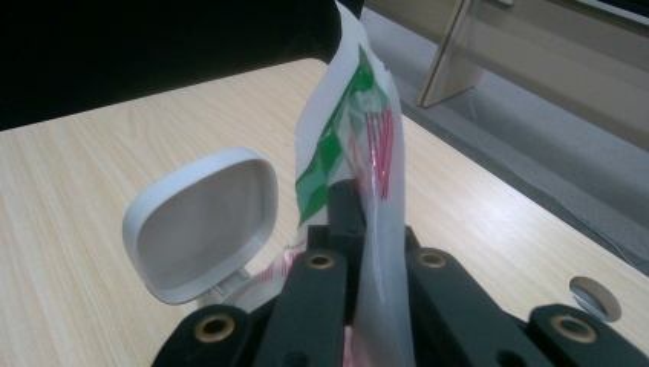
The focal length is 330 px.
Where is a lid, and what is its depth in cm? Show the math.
Position in the image: (204, 222)
Endpoints: (135, 266), (274, 177)
Span in the image = sqrt((274 - 135)**2 + (266 - 177)**2) = 165 px
True span ~ 7.3 cm
Depth = focal length * true span / span in the image = 330 * 7.3 / 165 = 14.6 cm
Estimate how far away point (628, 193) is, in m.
1.66
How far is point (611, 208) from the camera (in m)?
1.55
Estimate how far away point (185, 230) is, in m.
0.15
